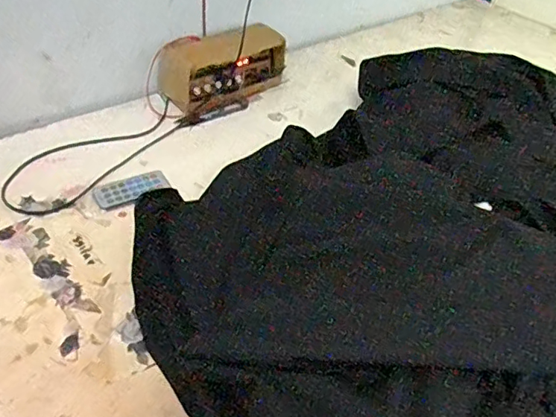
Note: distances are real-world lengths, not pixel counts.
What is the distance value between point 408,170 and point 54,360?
39.6 centimetres

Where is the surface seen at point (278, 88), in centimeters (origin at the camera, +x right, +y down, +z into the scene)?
(0.1, -18.6, 80.3)

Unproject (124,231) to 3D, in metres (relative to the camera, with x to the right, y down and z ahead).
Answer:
(-0.169, 0.025, 0.565)

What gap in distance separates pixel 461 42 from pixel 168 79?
0.562m

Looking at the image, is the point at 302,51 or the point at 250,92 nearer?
the point at 250,92

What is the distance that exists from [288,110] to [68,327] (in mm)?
445

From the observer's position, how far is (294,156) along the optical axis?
1.990ft

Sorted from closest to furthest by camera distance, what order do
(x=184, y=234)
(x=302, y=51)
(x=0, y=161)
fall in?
(x=184, y=234), (x=0, y=161), (x=302, y=51)

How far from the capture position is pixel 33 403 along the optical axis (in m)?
0.422

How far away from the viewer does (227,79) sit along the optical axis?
2.464 feet

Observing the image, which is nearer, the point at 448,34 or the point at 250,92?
the point at 250,92

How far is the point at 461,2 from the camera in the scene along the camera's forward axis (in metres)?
1.129

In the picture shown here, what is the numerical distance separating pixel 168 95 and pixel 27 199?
27.2 cm

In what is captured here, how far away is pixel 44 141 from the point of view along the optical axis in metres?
0.662

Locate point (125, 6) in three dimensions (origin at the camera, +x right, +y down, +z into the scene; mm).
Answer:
(-201, -267, 680)

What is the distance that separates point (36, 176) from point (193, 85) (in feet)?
0.796

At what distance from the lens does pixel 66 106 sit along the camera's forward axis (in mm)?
702

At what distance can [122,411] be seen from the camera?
0.424 metres

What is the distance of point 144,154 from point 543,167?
1.599ft

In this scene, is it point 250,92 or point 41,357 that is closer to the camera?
point 41,357

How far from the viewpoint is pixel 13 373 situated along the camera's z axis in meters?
0.441

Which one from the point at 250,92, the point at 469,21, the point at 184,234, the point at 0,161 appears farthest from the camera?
the point at 469,21

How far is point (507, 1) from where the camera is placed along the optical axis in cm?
113.3
